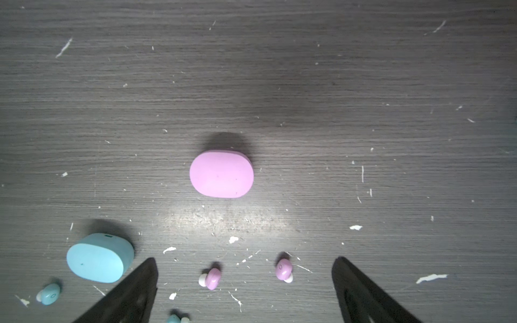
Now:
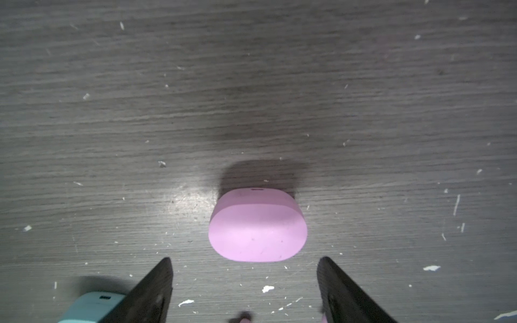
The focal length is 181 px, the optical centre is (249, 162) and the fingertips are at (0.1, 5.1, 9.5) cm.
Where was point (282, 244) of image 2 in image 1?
[237, 181]
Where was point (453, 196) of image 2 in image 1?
[358, 166]
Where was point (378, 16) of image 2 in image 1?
[293, 51]
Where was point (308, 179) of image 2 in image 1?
[260, 148]
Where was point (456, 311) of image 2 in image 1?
[384, 272]
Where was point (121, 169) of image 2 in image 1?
[138, 133]
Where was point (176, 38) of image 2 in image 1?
[182, 56]
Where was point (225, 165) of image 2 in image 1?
[205, 134]
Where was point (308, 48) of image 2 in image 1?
[255, 65]
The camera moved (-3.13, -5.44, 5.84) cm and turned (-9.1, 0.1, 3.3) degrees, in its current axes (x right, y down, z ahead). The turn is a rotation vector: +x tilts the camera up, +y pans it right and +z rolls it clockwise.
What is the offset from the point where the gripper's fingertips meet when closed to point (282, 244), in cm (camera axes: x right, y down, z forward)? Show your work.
In image 1: (237, 181)
Lens distortion: small
Corrected for the turn = (237, 181) rotated by (9.1, -0.1, -3.3) degrees = (237, 153)
Shift in y = 153 − 244 = -91 px
Pixels from centre = 153 − 162 = -9 px
Depth = (focal length × move down − pixels from centre × move ahead) / shift = (181 × (-5.44) − (-9) × 5.84) / (-91) = (-984.64 − (-52.56)) / (-91) = -932.08 / (-91) = 10.2 cm
Right of the camera ≈ 1.9 cm
Down from the camera ≈ 4.3 cm
Offset = (right, down, depth) − fingertips = (1.9, 4.3, 10.2) − (0.1, 5.1, 9.5) = (1.8, -0.8, 0.7) cm
Between the fingers? maybe
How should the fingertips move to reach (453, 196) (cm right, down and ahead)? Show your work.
In image 1: (358, 166)
Lens distortion: small
Corrected for the turn = (358, 166) rotated by (9.1, -0.1, -3.3) degrees = (358, 131)
Shift in x = 358 − 453 = -95 px
Pixels from centre = 358 − 249 = 109 px
Depth = (focal length × move right − pixels from centre × move ahead) / shift = (181 × (-3.13) − 109 × 5.84) / (-95) = (-566.53 − 636.56) / (-95) = -1203.09 / (-95) = 12.7 cm
Right of the camera ≈ 14.4 cm
Down from the camera ≈ 2.2 cm
Offset = (right, down, depth) − fingertips = (14.4, 2.2, 12.7) − (0.1, 5.1, 9.5) = (14.3, -2.9, 3.2) cm
Between the fingers? no
